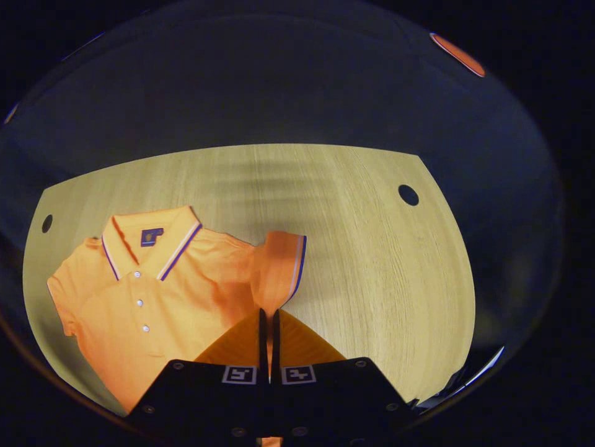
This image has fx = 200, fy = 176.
**Question:** is pixel x=218, y=170 further away than 10 centimetres from cam
Return a boolean.
**Answer:** true

**Question:** distance camera pixel x=393, y=115
Answer in cm.
**Answer:** 27.4 centimetres

**Question:** Depth reading at pixel x=225, y=210, in cm?
**Answer:** 28.2 centimetres

**Question:** Pixel x=222, y=152 or pixel x=345, y=318: which one is nearer the camera?
**Answer:** pixel x=345, y=318

**Question:** Which one is closer up, pixel x=269, y=162 or pixel x=207, y=188?
**Answer:** pixel x=207, y=188

**Question:** What's the distance between pixel x=218, y=170 and pixel x=225, y=210, in cm?
**Answer:** 9.5 centimetres

**Question:** How far is pixel x=269, y=162 from pixel x=393, y=115, in cm?
**Answer:** 25.6 centimetres

**Question:** What is the direct line distance between pixel x=207, y=188 and pixel x=345, y=318, in cm?
**Answer:** 30.3 centimetres

